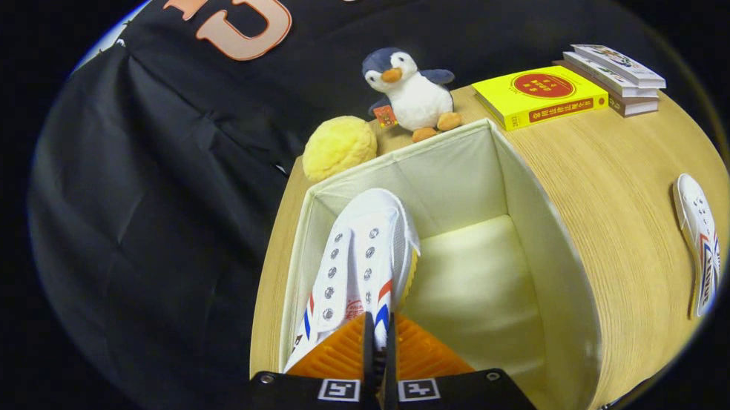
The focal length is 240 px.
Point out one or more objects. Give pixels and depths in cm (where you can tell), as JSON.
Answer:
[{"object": "penguin", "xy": [412, 93], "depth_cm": 39.9}, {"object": "open box", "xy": [549, 251], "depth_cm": 13.0}, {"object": "white shoe", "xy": [360, 259], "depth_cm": 16.1}, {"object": "tabletop", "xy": [608, 162]}, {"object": "yellow ball", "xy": [339, 147], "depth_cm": 43.6}, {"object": "yellow book", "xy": [538, 95], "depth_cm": 32.6}]

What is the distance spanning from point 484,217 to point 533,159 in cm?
14.9

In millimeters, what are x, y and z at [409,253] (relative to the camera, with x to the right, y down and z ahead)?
(29, 36, 154)

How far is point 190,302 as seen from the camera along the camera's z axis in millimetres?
593

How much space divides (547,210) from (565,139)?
310mm

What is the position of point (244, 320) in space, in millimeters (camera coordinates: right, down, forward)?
(-469, 493, 746)

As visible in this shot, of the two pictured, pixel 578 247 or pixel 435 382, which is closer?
pixel 435 382

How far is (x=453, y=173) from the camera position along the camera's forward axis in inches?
8.60

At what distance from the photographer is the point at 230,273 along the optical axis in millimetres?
799

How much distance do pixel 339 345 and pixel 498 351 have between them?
0.630 feet

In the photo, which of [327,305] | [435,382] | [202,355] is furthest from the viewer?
[202,355]

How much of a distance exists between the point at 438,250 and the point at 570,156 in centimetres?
27.0

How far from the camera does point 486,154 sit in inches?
7.73

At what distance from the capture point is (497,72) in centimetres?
52.6

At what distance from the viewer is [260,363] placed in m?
0.316

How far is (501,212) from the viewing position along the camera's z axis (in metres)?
0.269

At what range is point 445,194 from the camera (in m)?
0.245

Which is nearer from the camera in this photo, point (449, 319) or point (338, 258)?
point (338, 258)
